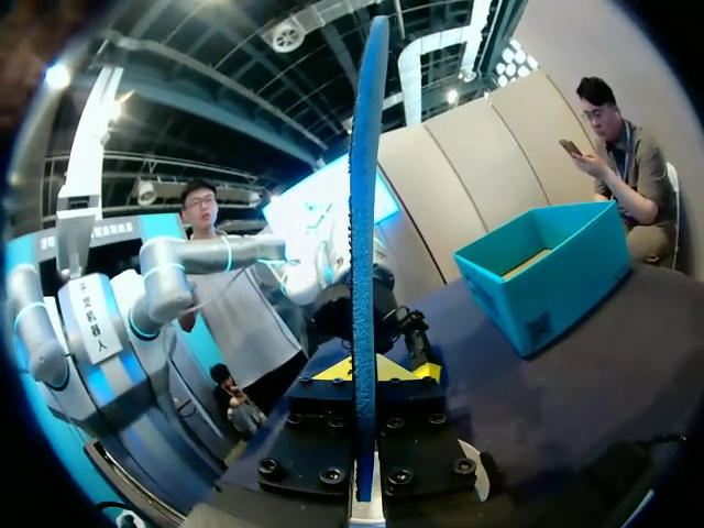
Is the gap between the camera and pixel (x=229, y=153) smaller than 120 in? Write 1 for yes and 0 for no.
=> 0
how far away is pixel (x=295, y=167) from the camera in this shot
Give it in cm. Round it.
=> Roughly 593 cm.
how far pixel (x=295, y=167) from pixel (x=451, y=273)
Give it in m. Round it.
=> Roughly 5.70 m.
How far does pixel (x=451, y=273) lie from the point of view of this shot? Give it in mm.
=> Roughly 1932 mm.
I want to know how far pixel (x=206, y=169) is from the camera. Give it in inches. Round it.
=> Roughly 167 in.
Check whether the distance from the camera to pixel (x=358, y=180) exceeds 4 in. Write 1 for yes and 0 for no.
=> 0
